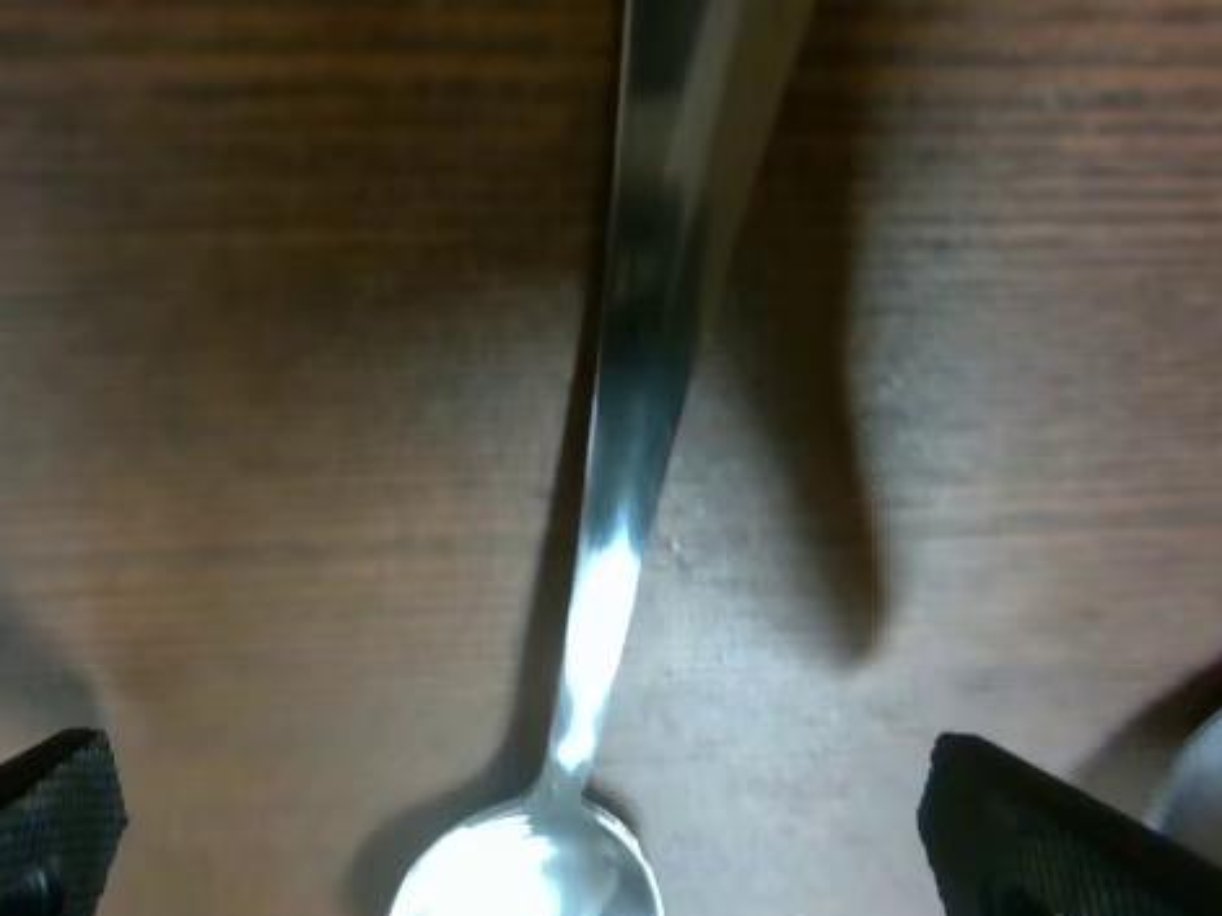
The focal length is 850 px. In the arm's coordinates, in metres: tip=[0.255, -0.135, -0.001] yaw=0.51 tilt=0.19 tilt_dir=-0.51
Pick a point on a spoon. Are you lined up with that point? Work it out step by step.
Spoon: at (538, 867)
Going straight down, the gripper lands at: (503, 709)
Offset right in the picture ≈ 0.004 m
Offset up in the picture ≈ -0.023 m
Picture right, in the arm's axes = (cos(yaw), sin(yaw)) = (cos(0.51), sin(0.51)) = (0.873, 0.488)
Picture up, in the arm's axes = (-sin(yaw), cos(yaw)) = (-0.488, 0.873)
Move = offset right · picture right + offset up · picture up = 0.004 · (0.873, 0.488) + (-0.023) · (-0.488, 0.873) = (0.015, -0.018) m
New position = tip + move = (0.255, -0.135) + (0.015, -0.018) = (0.270, -0.153) m
Length of the move = √(0.015² + (-0.018)²) = 0.023 m
Lined up (within 0.02 m)? 0.023 ≥ 0.02, so no
